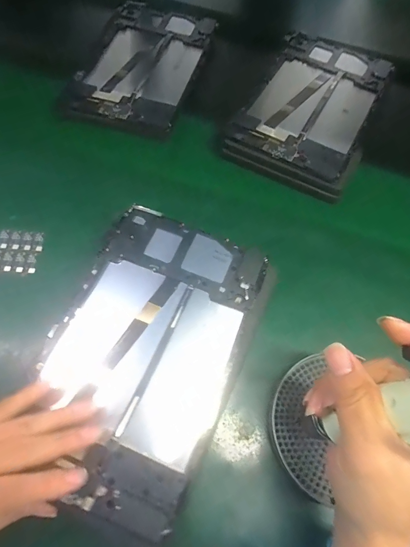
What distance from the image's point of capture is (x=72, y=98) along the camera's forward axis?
42.2 cm

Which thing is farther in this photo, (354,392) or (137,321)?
(137,321)

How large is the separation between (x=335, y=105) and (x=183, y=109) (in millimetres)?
193

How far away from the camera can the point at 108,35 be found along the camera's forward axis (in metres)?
0.491

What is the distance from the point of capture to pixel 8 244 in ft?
1.121

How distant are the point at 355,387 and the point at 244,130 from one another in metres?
0.322

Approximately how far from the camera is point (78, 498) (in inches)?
9.03

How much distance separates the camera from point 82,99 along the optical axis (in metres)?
0.423

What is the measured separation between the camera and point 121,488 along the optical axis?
234 mm

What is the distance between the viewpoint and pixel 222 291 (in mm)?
301

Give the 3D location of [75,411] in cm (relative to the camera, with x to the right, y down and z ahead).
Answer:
(-9.1, 9.7, 23.7)

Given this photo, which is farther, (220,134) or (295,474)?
(220,134)

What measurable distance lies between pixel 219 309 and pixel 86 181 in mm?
304

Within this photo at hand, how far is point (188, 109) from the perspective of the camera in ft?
1.468

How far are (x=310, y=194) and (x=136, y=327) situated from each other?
248mm

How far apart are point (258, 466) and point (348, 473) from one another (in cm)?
13.4

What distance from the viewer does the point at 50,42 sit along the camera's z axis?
2.246 ft

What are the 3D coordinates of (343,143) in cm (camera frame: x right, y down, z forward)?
(16.3, -15.3, 39.5)

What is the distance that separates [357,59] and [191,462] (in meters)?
0.532

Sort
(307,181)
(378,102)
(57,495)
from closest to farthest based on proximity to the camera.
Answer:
(57,495) < (307,181) < (378,102)

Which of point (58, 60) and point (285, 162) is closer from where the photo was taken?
point (285, 162)

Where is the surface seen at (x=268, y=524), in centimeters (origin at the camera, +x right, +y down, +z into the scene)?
(5.0, 19.5, 26.2)

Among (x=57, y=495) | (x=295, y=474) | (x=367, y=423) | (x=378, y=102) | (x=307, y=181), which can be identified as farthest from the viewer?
(x=378, y=102)
